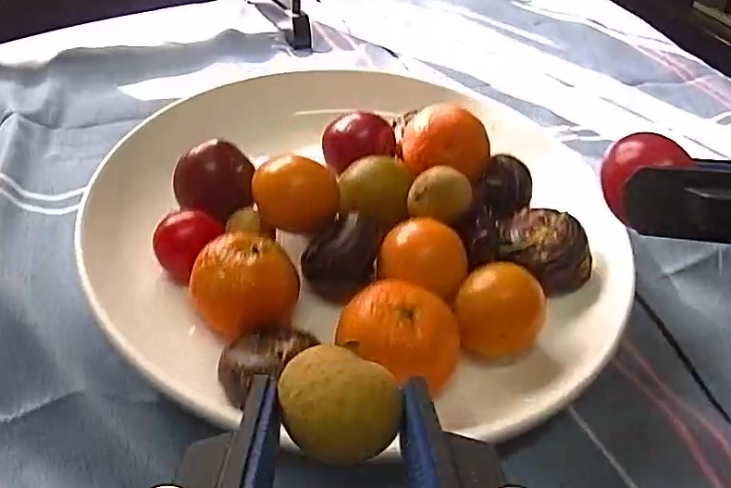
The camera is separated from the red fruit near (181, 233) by 236 mm.
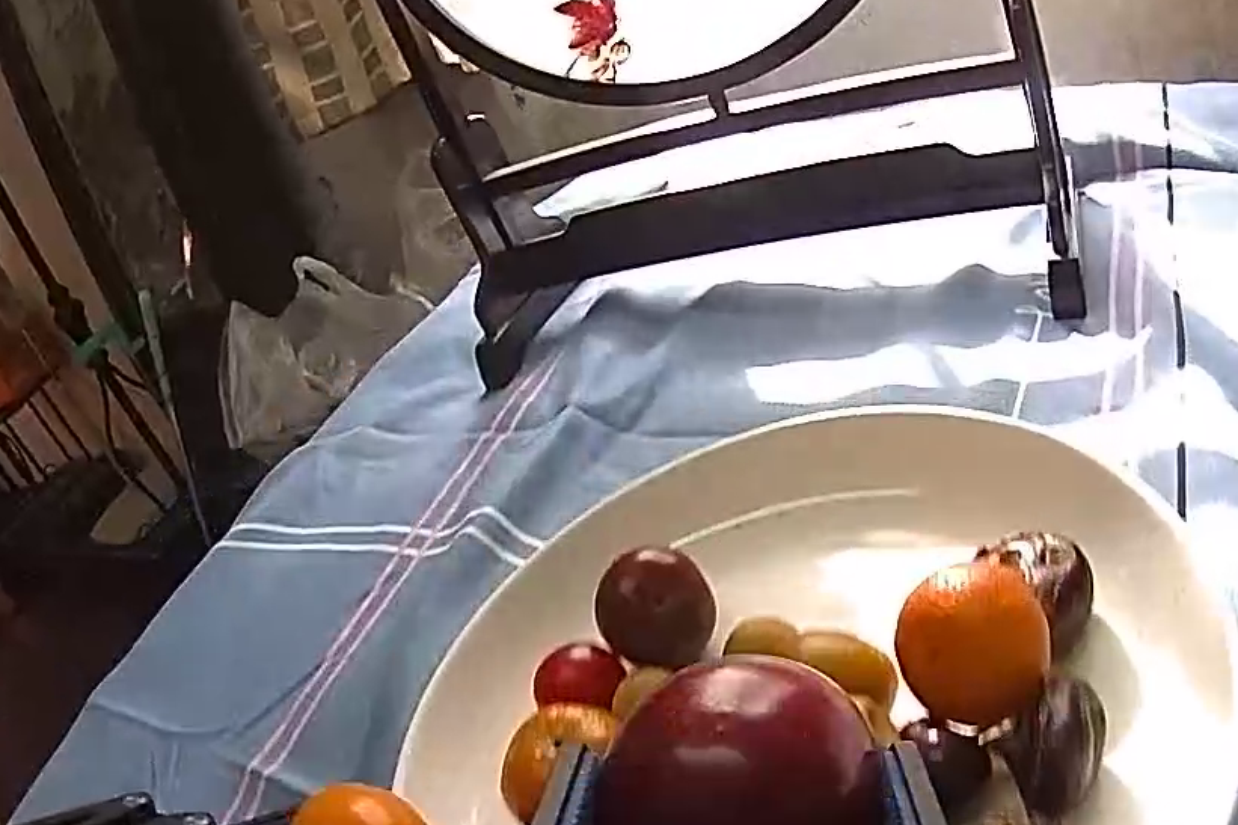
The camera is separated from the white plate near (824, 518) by 341 mm.
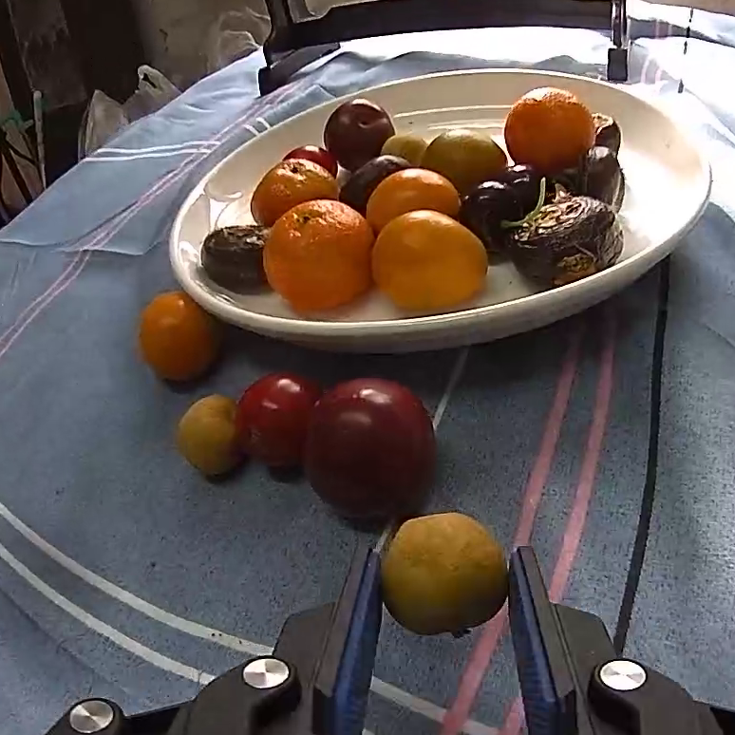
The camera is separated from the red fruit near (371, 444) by 150 mm.
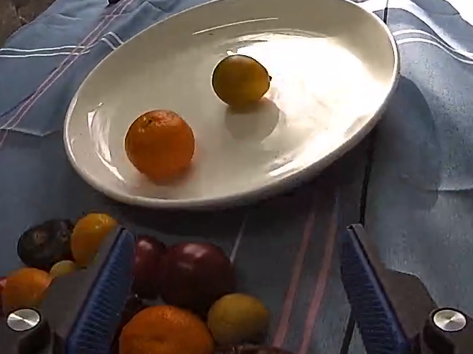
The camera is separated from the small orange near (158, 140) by 272 mm.
